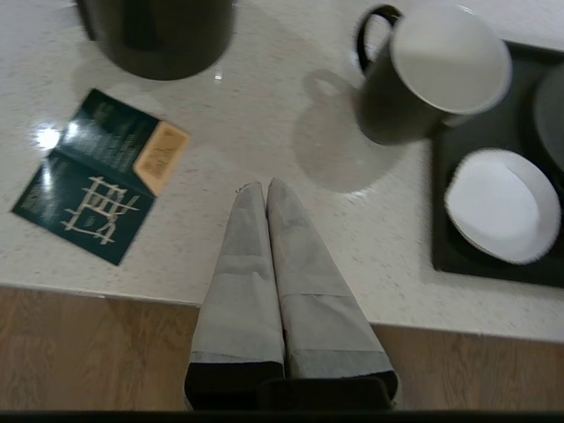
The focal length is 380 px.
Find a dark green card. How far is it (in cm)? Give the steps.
Location: (97, 184)
Endpoints: (64, 238), (138, 110)
Span in pixels = √((138 - 64)² + (238 - 110)²) = 148 px
Real span ≈ 12.8 cm
Depth = focal length · real span / span in pixels = 380 · 12.8 / 148 = 32.9 cm
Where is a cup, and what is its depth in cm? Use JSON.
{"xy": [439, 72], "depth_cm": 29.3}
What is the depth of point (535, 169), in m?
0.352
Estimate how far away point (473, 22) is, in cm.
29.0
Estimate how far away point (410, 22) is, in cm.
29.2
